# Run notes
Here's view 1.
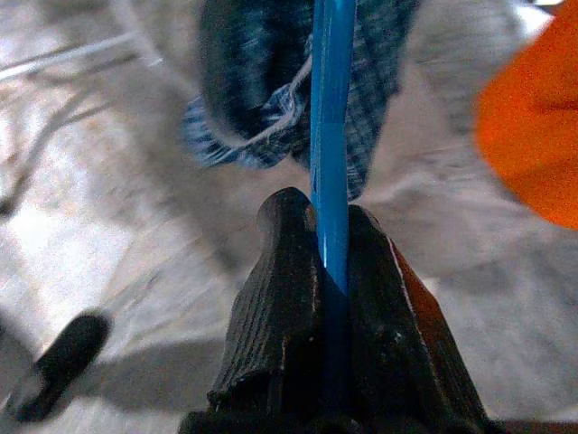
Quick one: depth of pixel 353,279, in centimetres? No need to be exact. 7 centimeters
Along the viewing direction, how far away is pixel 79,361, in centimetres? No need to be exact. 60 centimeters
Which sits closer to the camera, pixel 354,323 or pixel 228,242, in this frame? Pixel 354,323
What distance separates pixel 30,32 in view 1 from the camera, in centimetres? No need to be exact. 91 centimeters
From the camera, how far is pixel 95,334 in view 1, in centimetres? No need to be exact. 61 centimeters
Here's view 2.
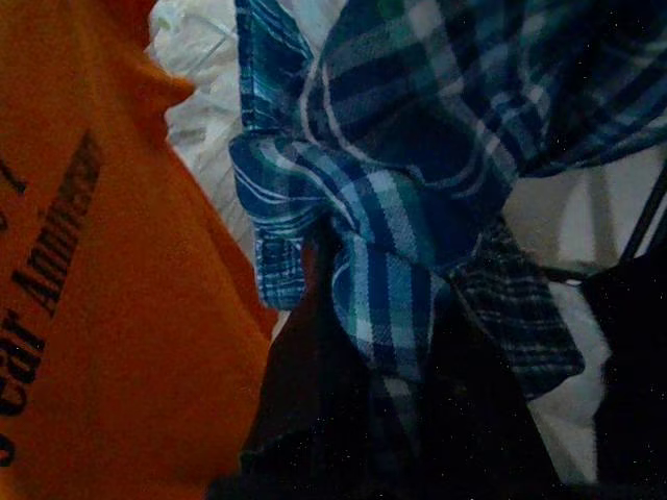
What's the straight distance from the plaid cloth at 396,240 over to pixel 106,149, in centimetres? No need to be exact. 32 centimeters
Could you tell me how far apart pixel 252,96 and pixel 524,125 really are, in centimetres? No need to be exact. 7 centimeters
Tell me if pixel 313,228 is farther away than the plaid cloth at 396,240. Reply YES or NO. YES
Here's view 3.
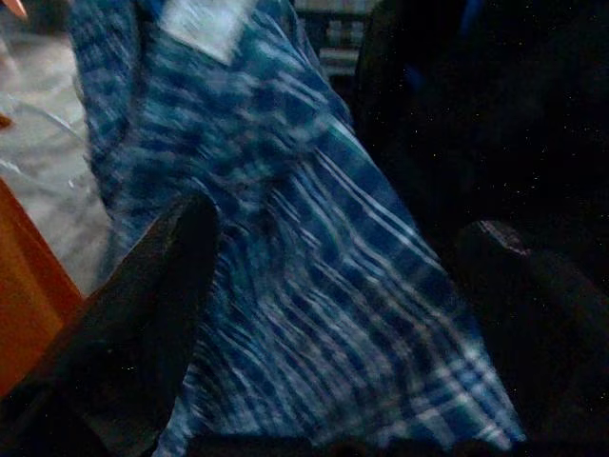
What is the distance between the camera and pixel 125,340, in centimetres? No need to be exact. 6 centimeters
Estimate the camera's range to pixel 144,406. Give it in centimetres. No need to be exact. 6 centimeters
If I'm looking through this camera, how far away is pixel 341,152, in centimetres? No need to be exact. 14 centimeters
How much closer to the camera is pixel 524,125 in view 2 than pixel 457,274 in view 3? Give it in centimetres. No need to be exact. 4 centimeters
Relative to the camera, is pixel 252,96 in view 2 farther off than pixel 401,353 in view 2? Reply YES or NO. YES
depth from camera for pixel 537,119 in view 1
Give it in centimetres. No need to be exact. 71 centimeters
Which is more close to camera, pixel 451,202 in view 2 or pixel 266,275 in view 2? Pixel 451,202 in view 2
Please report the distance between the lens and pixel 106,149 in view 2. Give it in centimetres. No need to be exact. 32 centimeters
